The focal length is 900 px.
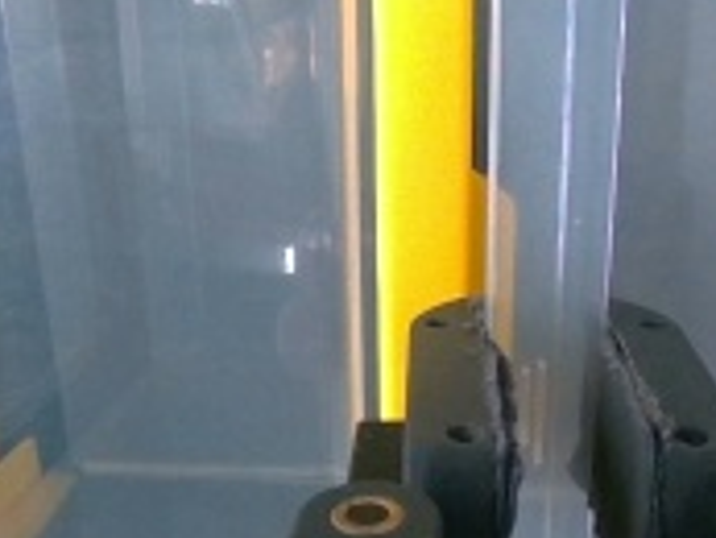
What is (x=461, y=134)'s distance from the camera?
0.361 feet

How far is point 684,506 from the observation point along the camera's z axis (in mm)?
74

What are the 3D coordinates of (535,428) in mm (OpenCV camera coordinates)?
(18, 16, 89)

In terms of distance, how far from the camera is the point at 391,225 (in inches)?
4.44

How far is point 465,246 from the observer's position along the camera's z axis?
0.347 feet

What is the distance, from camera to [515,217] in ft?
0.279

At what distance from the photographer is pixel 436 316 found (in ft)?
0.317

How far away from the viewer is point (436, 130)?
11.1 centimetres

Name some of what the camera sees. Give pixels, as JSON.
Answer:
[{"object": "clear drawer fronts", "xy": [18, 213]}]

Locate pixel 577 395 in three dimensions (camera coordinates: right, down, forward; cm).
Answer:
(2.2, 1.3, 8.8)

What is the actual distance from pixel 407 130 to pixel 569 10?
0.118 ft

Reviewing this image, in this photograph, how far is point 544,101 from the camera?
8.1 centimetres
